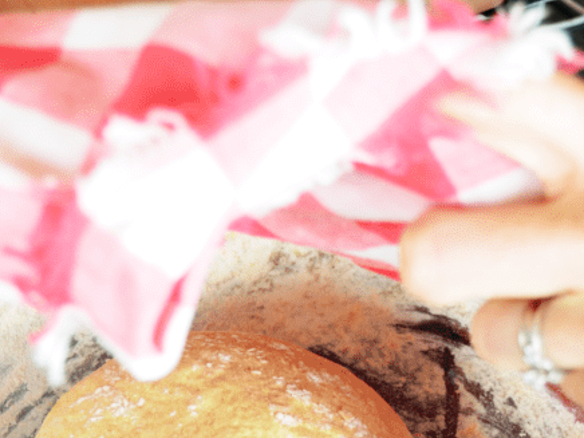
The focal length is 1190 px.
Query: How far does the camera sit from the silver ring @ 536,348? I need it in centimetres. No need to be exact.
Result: 27cm.
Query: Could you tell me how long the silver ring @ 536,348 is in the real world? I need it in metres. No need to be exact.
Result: 0.02m.
